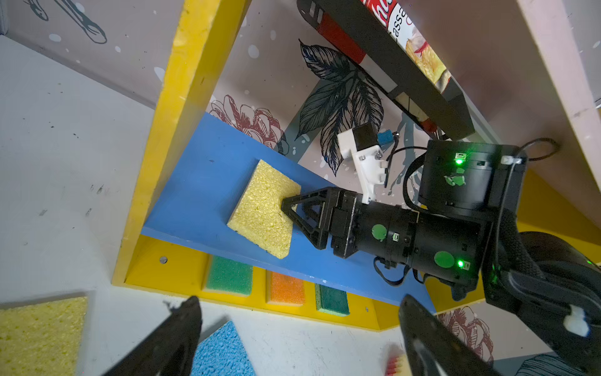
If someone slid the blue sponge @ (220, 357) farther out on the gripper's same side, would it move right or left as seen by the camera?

Left

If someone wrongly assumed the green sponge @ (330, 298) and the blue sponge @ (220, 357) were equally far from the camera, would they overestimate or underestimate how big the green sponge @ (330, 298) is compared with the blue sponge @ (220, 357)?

Underestimate

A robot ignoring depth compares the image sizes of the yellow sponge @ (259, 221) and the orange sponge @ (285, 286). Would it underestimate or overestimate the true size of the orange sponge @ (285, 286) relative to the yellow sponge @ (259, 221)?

Underestimate

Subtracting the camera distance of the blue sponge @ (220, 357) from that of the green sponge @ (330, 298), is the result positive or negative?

Positive

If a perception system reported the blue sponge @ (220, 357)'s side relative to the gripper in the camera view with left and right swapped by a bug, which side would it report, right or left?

Right

